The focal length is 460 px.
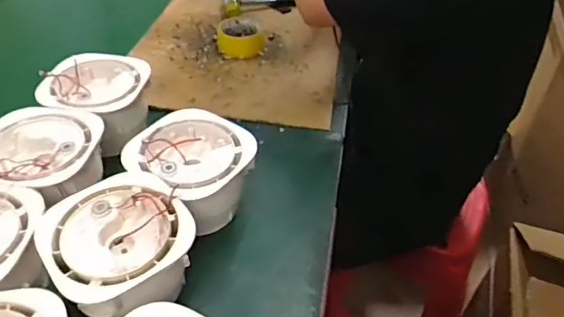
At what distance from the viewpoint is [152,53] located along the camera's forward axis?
0.891m

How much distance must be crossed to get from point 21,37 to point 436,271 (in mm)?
1624

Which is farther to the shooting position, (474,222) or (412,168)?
(474,222)

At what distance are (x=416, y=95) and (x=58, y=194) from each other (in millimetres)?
627

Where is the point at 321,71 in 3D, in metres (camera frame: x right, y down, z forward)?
(0.073, -0.160, 0.858)

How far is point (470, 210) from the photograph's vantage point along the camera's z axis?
3.430ft

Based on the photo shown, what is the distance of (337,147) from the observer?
0.692 metres

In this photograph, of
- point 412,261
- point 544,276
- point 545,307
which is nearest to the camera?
point 545,307

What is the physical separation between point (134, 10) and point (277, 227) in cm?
177.1

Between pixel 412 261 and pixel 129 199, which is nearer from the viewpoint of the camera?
pixel 129 199

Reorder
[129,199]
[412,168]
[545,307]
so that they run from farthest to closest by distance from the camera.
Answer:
[412,168], [545,307], [129,199]

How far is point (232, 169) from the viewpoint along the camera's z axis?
0.546 metres

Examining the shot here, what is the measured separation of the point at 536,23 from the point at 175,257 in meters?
0.690

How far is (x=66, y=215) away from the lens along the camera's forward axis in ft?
1.581

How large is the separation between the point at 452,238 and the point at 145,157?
2.227 feet

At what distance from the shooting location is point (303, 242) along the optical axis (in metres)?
0.576

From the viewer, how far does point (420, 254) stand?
1021 mm

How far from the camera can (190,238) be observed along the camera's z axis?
0.463 metres

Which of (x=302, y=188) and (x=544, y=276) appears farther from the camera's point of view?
(x=544, y=276)

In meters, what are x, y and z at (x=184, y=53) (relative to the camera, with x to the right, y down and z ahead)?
(-0.189, -0.204, 0.896)

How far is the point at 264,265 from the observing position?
1.874ft

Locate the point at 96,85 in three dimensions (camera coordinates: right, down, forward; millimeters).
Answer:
(-274, -108, 685)

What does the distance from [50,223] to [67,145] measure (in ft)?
0.402
